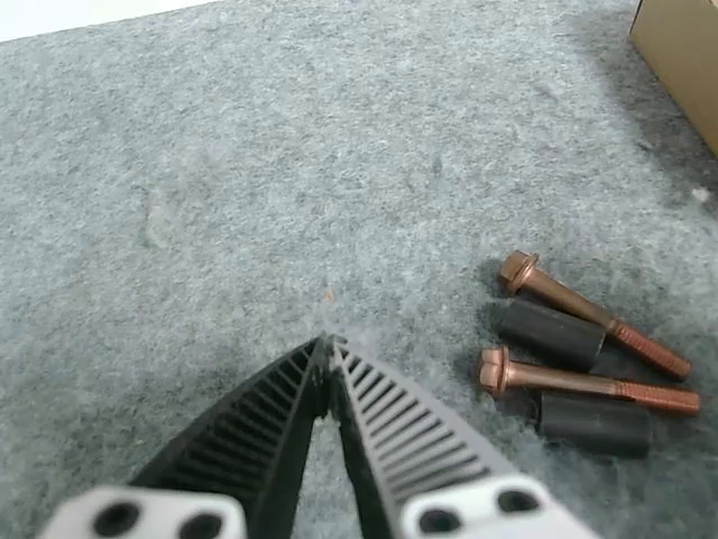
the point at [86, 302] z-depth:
9.1 inches.
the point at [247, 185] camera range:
10.2 inches.
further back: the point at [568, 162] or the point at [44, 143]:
The point at [44, 143].
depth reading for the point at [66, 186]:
10.9 inches.
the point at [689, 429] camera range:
6.7 inches.
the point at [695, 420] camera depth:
6.7 inches.
